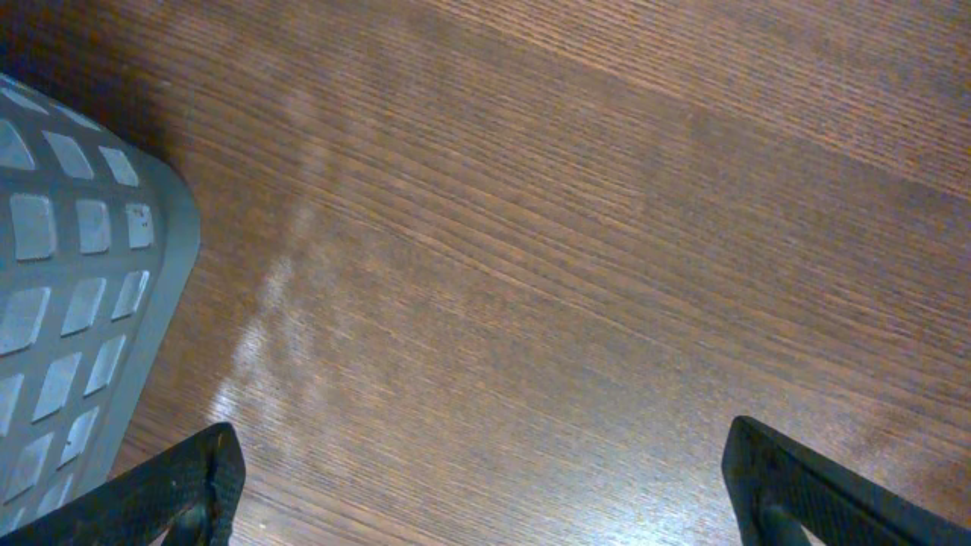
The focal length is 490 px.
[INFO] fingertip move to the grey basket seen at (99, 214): 0.140 m left / 0.014 m up / 0.098 m forward
